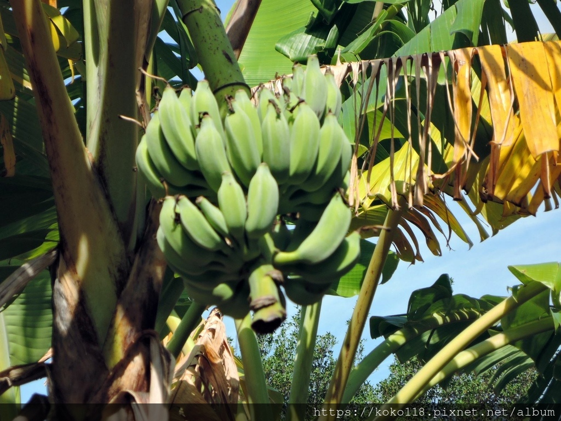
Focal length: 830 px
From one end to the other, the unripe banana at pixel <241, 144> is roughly 14 centimetres.
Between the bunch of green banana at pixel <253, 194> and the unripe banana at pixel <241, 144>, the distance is 9 centimetres.
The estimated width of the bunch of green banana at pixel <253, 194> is 39 centimetres.
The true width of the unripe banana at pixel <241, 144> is 5 centimetres.
